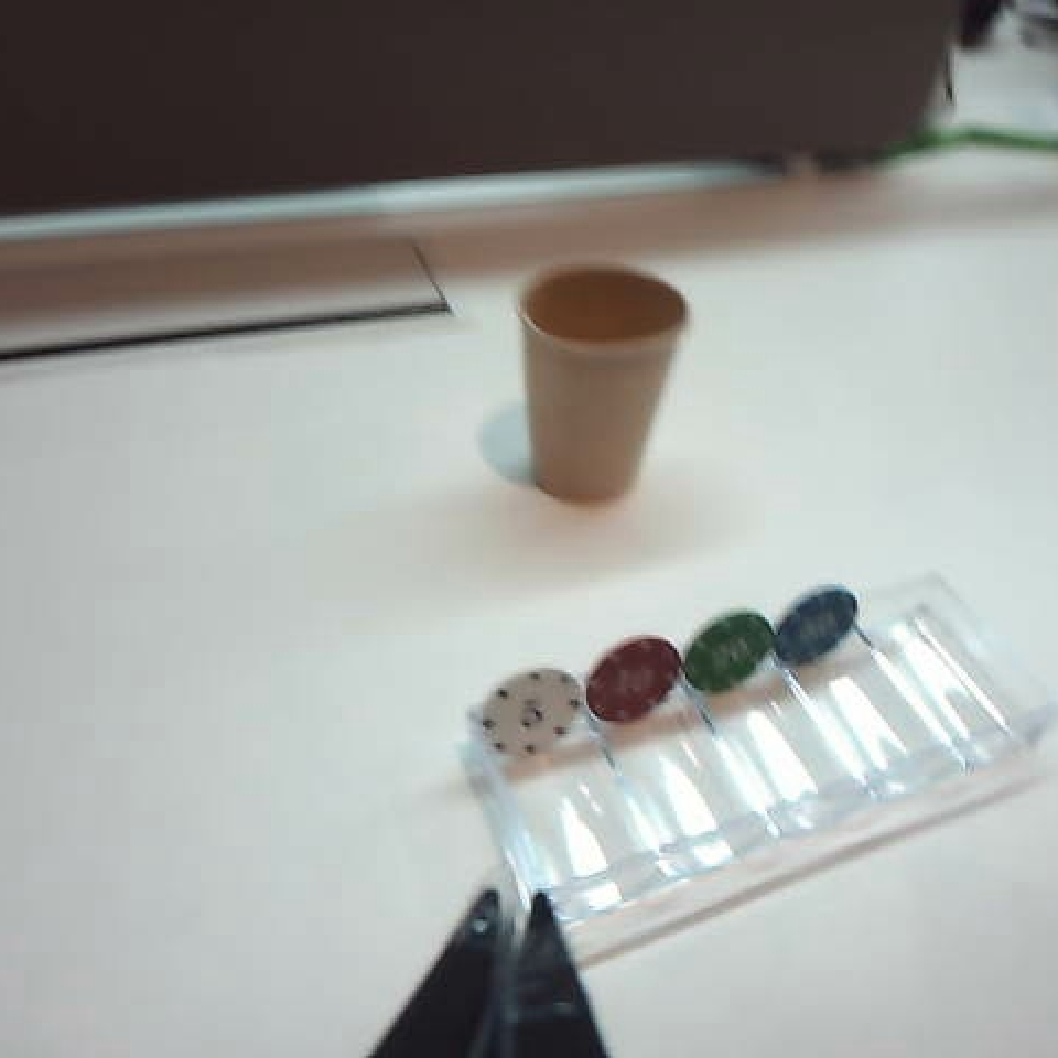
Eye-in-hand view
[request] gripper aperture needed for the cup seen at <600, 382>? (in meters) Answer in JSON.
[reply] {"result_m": 0.061}
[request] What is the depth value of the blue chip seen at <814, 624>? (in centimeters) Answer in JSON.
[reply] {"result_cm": 39.1}
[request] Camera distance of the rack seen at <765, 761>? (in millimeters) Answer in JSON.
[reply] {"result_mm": 367}
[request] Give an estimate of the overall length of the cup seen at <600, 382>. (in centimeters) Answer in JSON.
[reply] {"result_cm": 10.7}
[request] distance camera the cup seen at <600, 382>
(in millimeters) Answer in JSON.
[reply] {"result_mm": 411}
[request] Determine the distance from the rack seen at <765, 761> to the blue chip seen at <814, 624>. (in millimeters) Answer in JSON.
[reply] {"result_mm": 58}
